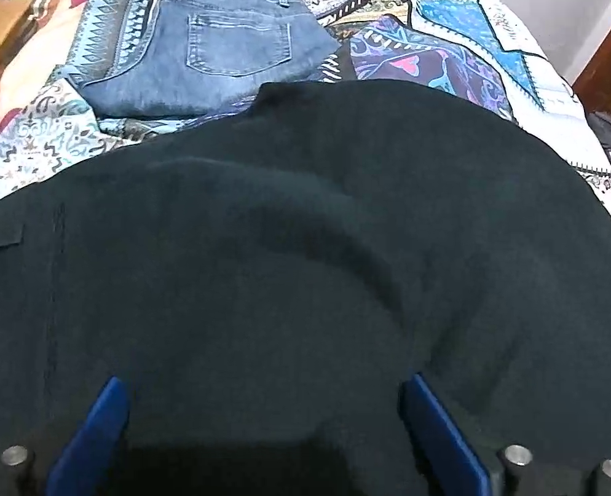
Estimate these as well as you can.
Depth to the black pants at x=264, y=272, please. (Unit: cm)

approximately 13.5 centimetres

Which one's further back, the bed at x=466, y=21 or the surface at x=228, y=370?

the bed at x=466, y=21

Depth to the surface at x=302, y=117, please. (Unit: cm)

approximately 19.5 centimetres

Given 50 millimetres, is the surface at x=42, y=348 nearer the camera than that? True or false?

false

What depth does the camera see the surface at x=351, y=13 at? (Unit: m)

approximately 0.410 metres

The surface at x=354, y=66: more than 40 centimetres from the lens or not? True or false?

false

